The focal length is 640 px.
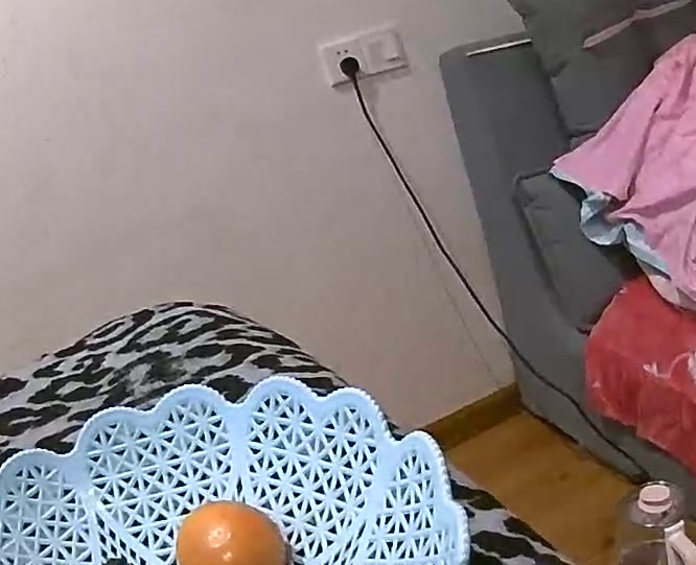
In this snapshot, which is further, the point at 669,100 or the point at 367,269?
the point at 367,269

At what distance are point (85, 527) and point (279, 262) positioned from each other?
1.049 m

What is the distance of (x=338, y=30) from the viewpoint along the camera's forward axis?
1.248m

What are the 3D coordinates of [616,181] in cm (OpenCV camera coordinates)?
(48.2, -19.9, 109.1)

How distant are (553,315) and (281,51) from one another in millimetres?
763

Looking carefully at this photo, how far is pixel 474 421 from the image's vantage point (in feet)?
4.920

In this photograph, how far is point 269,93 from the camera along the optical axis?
1.221 metres

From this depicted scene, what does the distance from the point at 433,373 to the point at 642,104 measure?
29.42 inches

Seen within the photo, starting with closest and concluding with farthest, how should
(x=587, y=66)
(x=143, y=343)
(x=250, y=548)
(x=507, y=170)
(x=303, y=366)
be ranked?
(x=250, y=548), (x=303, y=366), (x=143, y=343), (x=587, y=66), (x=507, y=170)

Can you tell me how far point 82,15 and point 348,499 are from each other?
1150 mm

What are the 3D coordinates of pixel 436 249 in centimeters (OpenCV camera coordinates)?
(19.1, -7.5, 139.8)

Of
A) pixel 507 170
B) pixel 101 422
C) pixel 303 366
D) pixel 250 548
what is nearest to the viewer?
pixel 250 548

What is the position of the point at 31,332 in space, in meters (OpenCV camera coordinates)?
(-0.600, 0.076, 1.120)

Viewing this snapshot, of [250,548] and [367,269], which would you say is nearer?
[250,548]

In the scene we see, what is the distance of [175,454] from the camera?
0.833ft

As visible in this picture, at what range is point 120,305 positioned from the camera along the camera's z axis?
3.857 feet

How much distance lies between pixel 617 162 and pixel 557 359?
1.451 feet

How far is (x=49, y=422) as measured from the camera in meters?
0.399

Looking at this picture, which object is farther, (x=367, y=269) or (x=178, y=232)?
(x=367, y=269)

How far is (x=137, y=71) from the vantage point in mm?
1124

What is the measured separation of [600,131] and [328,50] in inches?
22.22

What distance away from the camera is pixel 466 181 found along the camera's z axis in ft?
4.586

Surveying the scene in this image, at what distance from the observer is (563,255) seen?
1218mm
